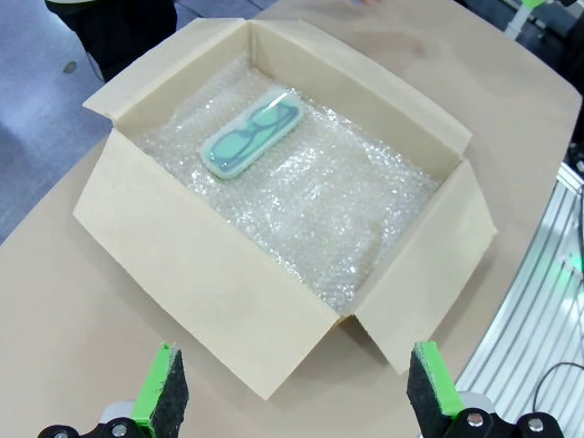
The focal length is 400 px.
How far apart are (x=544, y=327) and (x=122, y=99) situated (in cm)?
80.1

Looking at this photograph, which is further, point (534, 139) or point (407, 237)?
point (534, 139)

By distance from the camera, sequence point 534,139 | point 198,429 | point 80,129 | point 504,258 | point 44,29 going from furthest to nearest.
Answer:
point 44,29
point 80,129
point 534,139
point 504,258
point 198,429

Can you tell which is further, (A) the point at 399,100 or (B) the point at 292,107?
(B) the point at 292,107

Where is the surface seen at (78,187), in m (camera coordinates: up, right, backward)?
(0.048, -0.304, -0.523)

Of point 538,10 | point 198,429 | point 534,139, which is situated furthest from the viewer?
point 538,10

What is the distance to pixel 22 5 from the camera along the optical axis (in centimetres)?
196.3

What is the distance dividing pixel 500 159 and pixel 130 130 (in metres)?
0.561

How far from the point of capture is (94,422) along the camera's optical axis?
15.91 inches

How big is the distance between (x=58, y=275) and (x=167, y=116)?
0.266 meters

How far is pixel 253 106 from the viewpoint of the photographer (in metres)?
0.568

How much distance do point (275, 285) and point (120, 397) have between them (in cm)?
24.0

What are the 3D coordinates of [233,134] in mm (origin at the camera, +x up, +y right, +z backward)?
(115, -79, -537)

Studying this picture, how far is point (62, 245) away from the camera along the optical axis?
0.488 m

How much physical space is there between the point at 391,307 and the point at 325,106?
31.4cm

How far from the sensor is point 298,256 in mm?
493

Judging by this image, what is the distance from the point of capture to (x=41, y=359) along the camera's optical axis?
0.426 meters

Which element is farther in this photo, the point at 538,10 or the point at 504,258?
the point at 538,10

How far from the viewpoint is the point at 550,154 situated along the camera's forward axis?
0.616 m

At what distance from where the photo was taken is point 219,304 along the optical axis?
1.367ft

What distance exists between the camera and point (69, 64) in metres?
1.750

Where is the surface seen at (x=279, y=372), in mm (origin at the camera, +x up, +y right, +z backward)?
(-160, -13, -400)

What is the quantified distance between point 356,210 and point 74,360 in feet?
1.356
